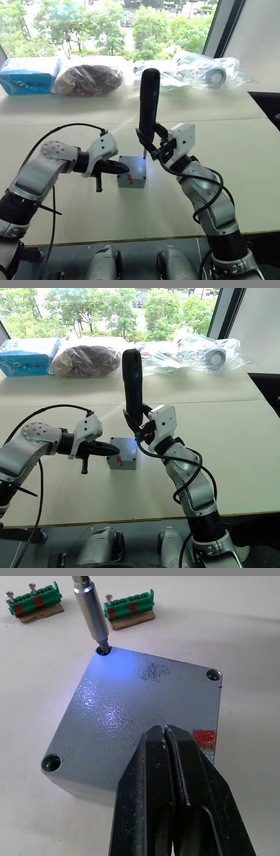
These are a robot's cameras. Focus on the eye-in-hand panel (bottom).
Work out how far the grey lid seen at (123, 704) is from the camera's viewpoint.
Around 11.4cm.

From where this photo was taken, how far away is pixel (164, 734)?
Around 10.1cm.

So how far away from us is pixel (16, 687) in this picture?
Around 18.0cm.

